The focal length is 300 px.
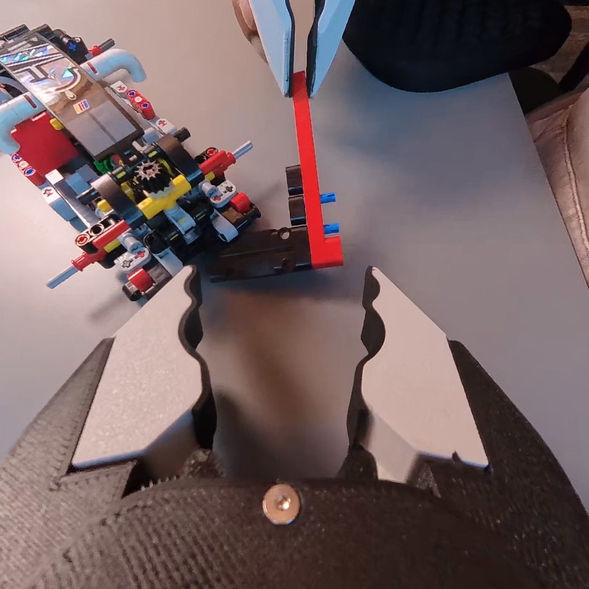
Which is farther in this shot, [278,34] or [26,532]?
[278,34]

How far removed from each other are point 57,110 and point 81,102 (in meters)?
0.01

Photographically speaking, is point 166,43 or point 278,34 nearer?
point 278,34

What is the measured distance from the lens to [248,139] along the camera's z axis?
21.6 cm

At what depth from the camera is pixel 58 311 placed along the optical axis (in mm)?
160

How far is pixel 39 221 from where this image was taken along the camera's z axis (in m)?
0.18

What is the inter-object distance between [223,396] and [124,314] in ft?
0.23

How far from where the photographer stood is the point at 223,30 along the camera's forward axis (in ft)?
0.87

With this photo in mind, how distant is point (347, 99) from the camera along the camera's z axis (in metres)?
0.24

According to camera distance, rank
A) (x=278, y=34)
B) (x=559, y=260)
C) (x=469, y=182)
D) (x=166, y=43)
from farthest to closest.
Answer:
(x=166, y=43), (x=469, y=182), (x=559, y=260), (x=278, y=34)

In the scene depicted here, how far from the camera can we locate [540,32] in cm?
24.6

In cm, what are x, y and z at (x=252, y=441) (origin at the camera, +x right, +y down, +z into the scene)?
(-2.0, 6.8, 14.0)

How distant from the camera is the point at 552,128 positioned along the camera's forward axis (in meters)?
0.22

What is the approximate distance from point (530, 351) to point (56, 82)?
0.26 metres

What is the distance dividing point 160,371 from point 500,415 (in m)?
0.08

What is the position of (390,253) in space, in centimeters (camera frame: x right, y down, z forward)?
(5.6, -2.4, 18.3)

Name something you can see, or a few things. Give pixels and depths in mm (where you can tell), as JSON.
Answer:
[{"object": "part-built lego car", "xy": [85, 153]}, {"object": "long red L-shaped beam", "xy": [307, 172], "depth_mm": 147}, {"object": "black sleeve", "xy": [451, 23], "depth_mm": 242}, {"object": "grey table", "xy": [411, 176], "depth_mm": 207}]

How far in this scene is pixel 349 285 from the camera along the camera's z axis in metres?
0.17
